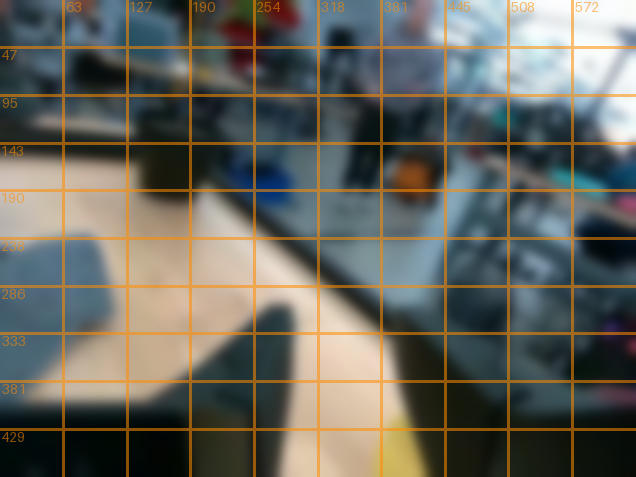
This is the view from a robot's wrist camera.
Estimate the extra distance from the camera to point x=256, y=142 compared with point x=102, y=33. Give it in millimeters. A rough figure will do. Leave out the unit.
1471
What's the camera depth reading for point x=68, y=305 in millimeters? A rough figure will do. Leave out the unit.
290
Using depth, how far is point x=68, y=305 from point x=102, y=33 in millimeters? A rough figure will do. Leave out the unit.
1974
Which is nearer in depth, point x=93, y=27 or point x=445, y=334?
point x=445, y=334
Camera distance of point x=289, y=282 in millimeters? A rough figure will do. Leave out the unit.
474
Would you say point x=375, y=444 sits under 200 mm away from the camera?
No
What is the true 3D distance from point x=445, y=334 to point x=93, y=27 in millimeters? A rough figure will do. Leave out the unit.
2287
